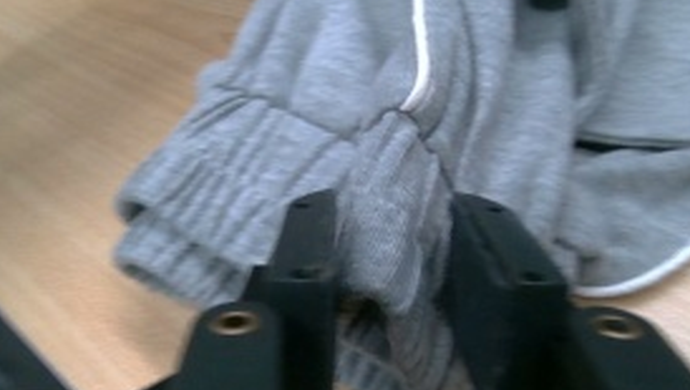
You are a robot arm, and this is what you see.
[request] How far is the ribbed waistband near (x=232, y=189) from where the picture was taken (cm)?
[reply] The camera is 13.4cm from the ribbed waistband near (x=232, y=189).
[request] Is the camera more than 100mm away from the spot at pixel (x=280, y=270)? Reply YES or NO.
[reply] NO
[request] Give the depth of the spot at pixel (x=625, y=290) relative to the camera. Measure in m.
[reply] Roughly 0.121m.
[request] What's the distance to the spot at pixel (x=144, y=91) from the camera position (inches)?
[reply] 9.3in.
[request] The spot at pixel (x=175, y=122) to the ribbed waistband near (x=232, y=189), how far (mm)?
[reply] Roughly 98mm.
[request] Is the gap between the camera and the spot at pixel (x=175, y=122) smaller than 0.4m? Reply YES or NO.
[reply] YES
